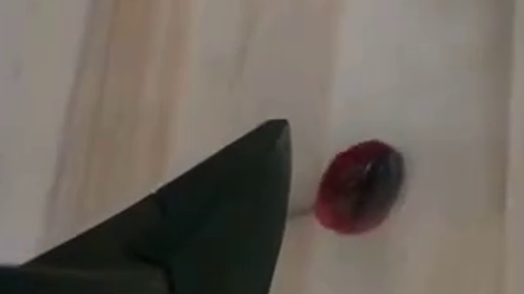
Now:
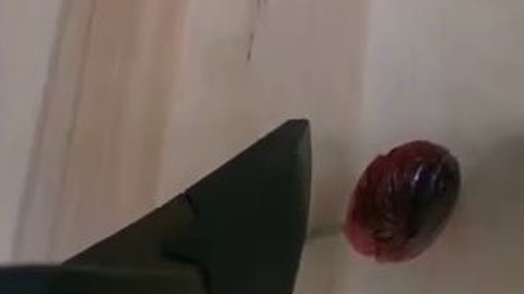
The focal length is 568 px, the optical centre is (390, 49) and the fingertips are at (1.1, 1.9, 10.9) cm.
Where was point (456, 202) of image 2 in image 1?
[401, 189]
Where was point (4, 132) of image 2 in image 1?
[37, 131]
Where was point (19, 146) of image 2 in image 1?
[50, 142]
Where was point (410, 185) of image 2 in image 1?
[364, 176]
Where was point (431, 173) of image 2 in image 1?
[380, 166]
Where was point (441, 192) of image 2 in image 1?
[389, 181]
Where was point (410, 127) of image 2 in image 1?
[367, 128]
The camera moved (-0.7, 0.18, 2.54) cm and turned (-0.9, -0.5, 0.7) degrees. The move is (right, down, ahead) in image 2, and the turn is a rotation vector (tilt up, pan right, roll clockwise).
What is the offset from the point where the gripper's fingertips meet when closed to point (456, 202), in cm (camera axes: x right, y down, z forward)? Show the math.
Same point in image 1: (401, 189)
Lens distortion: small
Without the rotation = (401, 189) rotated by (0.9, 0.5, -0.7) degrees = (408, 179)
Parallax in x = 408 - 456 = -48 px
Pixels from centre = 408 - 390 = 18 px
Depth = (focal length * move right - pixels from centre * move ahead) / parallax = (568 * (-0.7) - 18 * 2.54) / (-48) = (-397.6 - 45.72) / (-48) = -443.32 / (-48) = 9.2 cm
Right of the camera = (x - centre x) * depth / focal length = (456 - 390) * 9.2 / 568 = 1.1 cm
Down from the camera = (y - centre y) * depth / focal length = (202 - 49) * 9.2 / 568 = 2.5 cm
From the fingertips = (right, down, depth) - fingertips = (1.1, 2.5, 9.2) - (1.1, 1.9, 10.9) = (0.0, 0.6, -1.7) cm
If I closed now, would that point be between the fingertips? yes
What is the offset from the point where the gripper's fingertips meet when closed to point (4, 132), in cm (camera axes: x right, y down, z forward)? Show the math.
Same point in image 1: (37, 131)
Lens distortion: small
Without the rotation = (37, 131) rotated by (0.9, 0.5, -0.7) degrees = (46, 126)
Parallax in x = 46 - 4 = 42 px
Pixels from centre = 46 - 390 = -344 px
Depth = (focal length * move right - pixels from centre * move ahead) / parallax = (568 * (-0.7) - (-344) * 2.54) / 42 = (-397.6 - (-873.76)) / 42 = 476.16 / 42 = 11.3 cm
Right of the camera = (x - centre x) * depth / focal length = (4 - 390) * 11.3 / 568 = -7.7 cm
Down from the camera = (y - centre y) * depth / focal length = (132 - 49) * 11.3 / 568 = 1.7 cm
From the fingertips = (right, down, depth) - fingertips = (-7.7, 1.7, 11.3) - (1.1, 1.9, 10.9) = (-8.8, -0.2, 0.4) cm
If I closed now, would that point be between the fingertips? no
